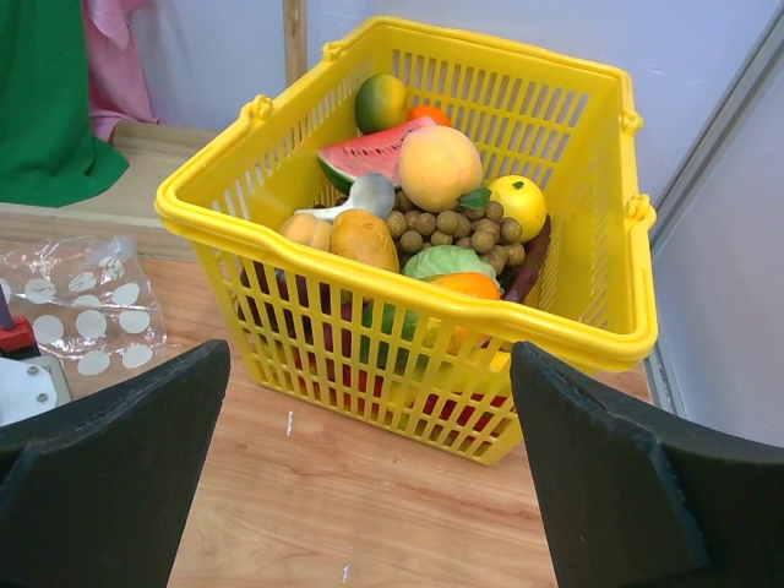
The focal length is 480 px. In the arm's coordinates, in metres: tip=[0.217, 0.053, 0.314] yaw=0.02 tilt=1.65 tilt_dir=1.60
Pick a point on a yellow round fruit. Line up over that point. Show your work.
Yellow round fruit: at (521, 199)
Where the gripper would land: below the image
Gap right in the image ≈ 0.176 m
Gap up in the image ≈ 0.364 m
Image right, in the arm's axes = (cos(yaw), sin(yaw)) = (cos(0.02), sin(0.02)) = (1.000, 0.020)
Image up, in the arm's axes = (-sin(yaw), cos(yaw)) = (-0.020, 1.000)
Move = gap right × image right + gap up × image up = 0.176 × (1.000, 0.020) + 0.364 × (-0.020, 1.000) = (0.169, 0.368) m
New position = tip + move = (0.217, 0.053) + (0.169, 0.368) = (0.386, 0.421) m
Length of the move = √(0.169² + 0.368²) = 0.405 m
Lined up before moving (within 0.02 m)? 0.405 ≥ 0.02, so no
